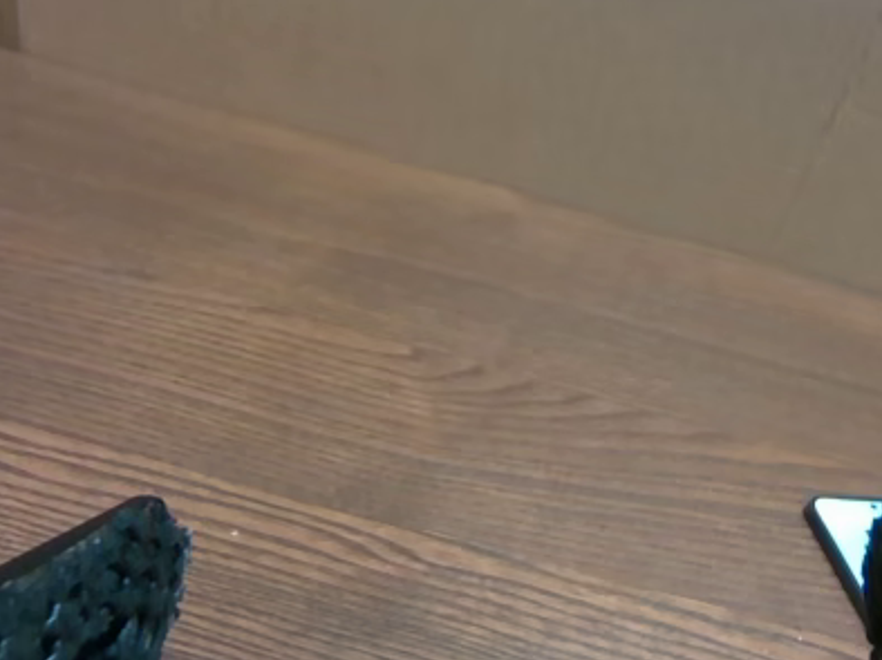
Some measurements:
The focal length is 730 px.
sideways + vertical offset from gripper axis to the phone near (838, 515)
152 mm to the right; 192 mm down

